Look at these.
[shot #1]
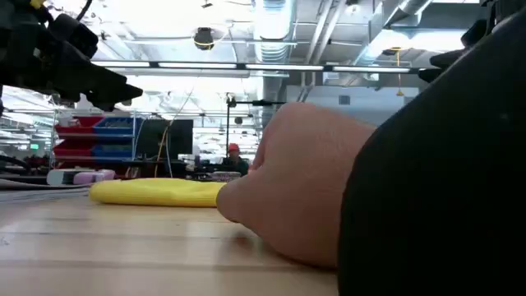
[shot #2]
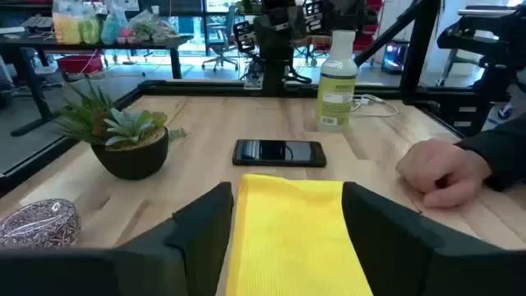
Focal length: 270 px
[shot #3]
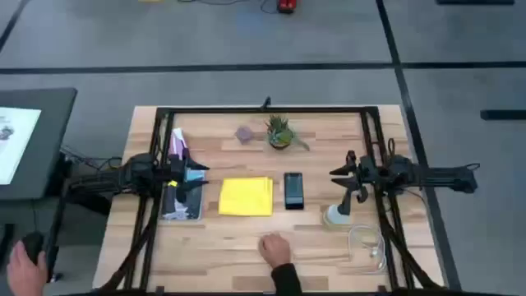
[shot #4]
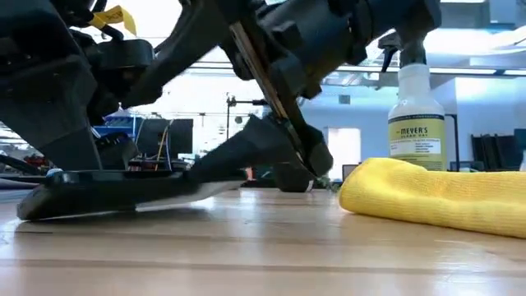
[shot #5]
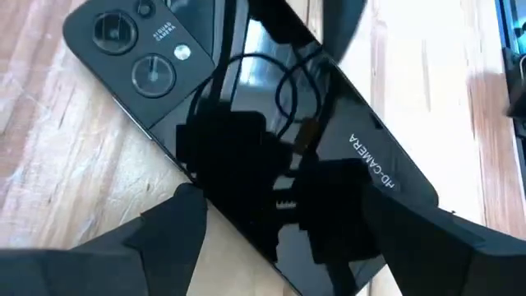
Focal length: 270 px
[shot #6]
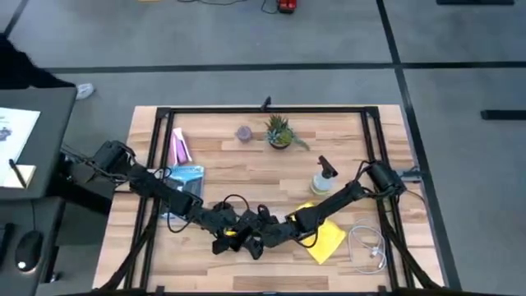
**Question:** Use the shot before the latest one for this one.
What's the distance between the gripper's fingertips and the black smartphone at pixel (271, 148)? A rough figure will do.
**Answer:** I'd put it at 2 centimetres.

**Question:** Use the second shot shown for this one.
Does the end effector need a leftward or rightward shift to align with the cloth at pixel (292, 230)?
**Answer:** Looks like right.

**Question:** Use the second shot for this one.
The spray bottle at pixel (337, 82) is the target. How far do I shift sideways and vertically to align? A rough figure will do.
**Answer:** Jog 12 centimetres right and 1 centimetre up.

